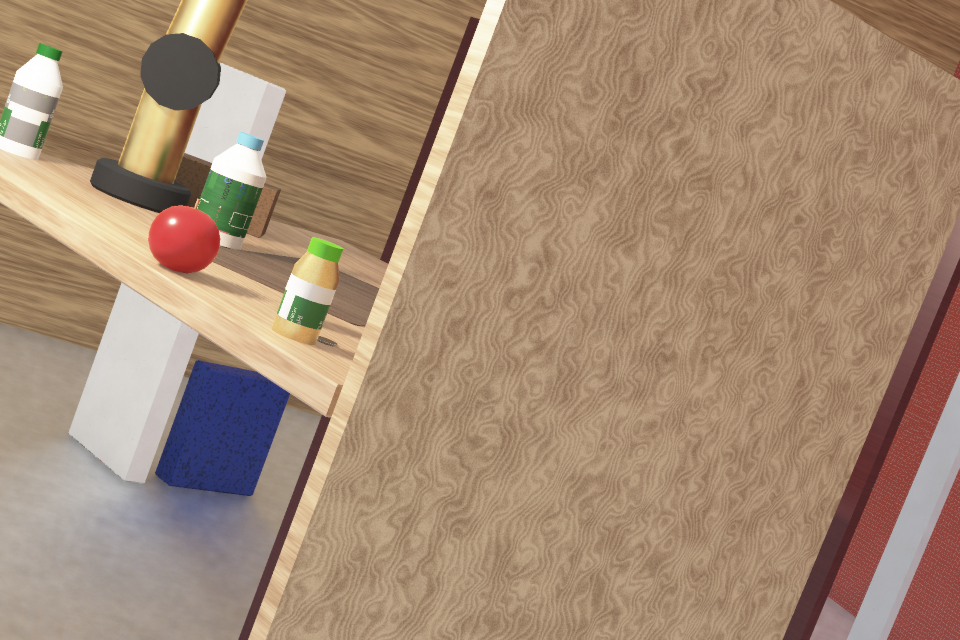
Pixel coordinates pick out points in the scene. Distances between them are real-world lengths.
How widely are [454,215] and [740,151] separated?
13.23 inches

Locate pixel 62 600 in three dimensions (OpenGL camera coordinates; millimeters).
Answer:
(-702, -471, -2618)

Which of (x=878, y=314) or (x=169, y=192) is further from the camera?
(x=169, y=192)

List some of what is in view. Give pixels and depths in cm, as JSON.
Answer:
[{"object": "bottle", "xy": [234, 189], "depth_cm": 181.3}]

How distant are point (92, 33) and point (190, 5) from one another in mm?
2542

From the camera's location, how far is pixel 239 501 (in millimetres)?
3566

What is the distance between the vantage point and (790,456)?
1654 mm

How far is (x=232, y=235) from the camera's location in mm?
1827

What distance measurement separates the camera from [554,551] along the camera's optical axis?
145.3cm

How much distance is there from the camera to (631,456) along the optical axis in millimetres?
1480

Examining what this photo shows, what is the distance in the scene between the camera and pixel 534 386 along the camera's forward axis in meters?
1.36

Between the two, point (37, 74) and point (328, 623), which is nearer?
point (328, 623)

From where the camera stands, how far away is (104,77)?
14.219 feet

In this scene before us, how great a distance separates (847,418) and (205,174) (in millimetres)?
879

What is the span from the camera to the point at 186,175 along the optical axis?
202.9cm

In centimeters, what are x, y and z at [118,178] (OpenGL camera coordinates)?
(-43.8, 17.2, -188.9)

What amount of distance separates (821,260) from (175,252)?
642 millimetres

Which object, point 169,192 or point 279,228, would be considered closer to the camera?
point 169,192
